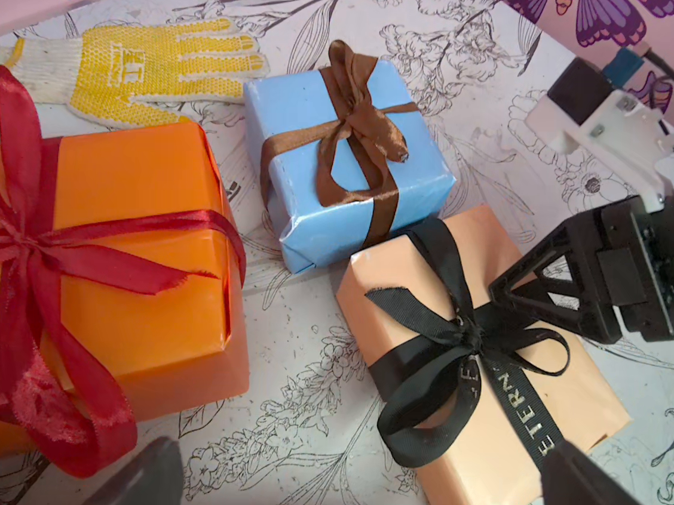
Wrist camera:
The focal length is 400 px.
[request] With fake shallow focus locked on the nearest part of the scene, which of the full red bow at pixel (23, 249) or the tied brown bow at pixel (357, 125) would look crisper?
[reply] The full red bow.
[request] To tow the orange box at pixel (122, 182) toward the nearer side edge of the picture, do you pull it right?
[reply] No.
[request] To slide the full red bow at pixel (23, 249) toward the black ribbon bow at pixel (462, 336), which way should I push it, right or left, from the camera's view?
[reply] Right.
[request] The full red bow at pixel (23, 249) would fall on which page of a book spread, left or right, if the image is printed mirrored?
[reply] Right.
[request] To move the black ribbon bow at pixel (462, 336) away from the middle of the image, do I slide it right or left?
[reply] Right.
